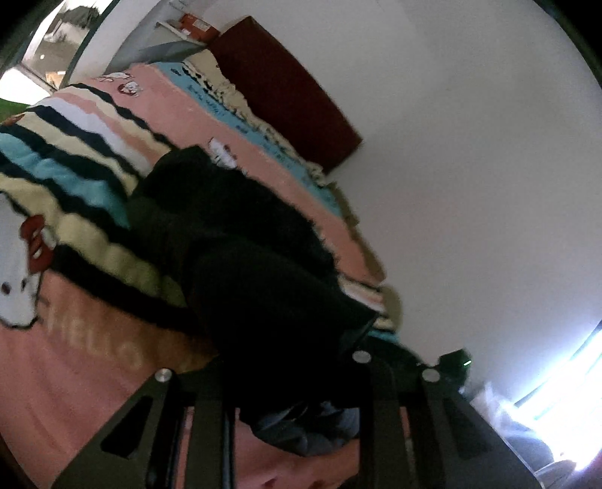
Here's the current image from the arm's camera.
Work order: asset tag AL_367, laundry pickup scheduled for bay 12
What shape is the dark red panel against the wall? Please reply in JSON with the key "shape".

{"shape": "rectangular"}

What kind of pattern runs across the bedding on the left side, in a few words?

Multicoloured wavy stripes

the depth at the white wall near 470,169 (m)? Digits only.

1.06

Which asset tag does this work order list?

The work order lists asset tag AL_367.

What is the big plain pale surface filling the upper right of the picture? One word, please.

Wall

